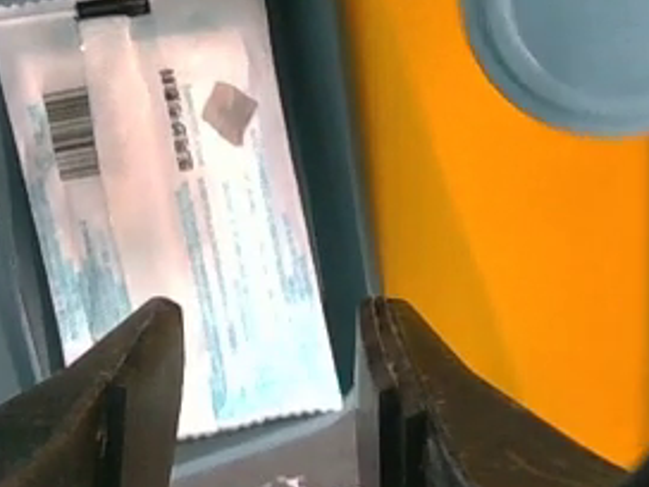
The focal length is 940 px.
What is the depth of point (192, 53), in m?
0.205
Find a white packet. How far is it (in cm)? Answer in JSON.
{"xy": [144, 115], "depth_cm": 20.4}
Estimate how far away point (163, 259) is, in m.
0.208
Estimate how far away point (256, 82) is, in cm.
20.8
